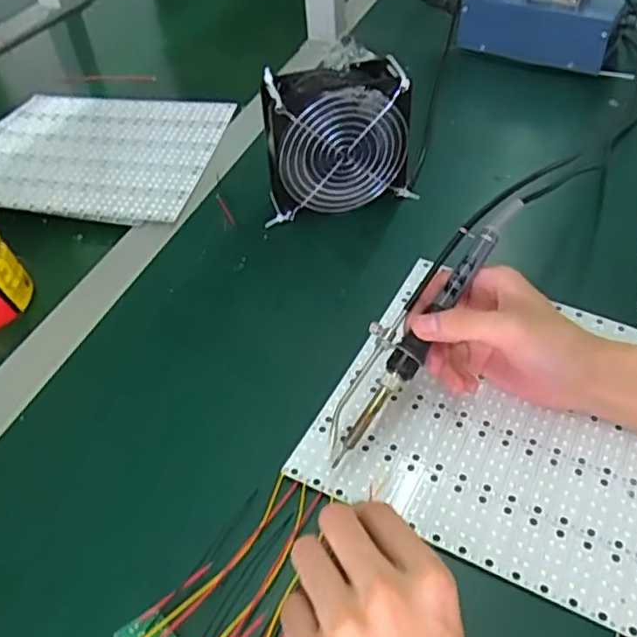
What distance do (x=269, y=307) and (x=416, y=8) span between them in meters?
0.515

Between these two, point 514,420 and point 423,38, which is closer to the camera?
point 514,420

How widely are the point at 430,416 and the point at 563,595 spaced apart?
135 mm

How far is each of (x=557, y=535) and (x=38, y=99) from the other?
0.732m

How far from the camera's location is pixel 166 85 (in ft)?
8.797

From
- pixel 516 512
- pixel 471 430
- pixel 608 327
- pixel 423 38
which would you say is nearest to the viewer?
pixel 516 512

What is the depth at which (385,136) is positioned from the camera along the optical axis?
54.5 cm

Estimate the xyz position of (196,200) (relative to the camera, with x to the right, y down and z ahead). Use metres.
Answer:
(-0.115, -0.112, 0.613)

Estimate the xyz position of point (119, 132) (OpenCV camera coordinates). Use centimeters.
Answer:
(-21.8, -20.4, 71.3)

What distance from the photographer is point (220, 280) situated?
0.527 metres

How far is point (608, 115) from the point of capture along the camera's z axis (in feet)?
2.202

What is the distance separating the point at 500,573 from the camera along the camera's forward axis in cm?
35.7

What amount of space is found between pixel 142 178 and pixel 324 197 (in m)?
0.194

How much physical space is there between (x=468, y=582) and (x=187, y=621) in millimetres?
156

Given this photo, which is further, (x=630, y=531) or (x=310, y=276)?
(x=310, y=276)

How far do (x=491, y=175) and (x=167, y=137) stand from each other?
1.128 feet

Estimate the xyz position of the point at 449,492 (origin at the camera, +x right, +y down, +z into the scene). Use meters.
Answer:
(0.081, 0.107, 0.392)

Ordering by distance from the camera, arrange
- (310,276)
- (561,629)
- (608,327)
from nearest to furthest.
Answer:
(561,629), (608,327), (310,276)

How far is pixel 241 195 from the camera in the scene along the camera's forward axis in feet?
1.988

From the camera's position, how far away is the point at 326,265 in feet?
1.783

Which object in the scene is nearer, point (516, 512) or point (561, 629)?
point (561, 629)

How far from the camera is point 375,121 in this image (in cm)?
53.2

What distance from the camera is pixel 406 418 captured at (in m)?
0.431
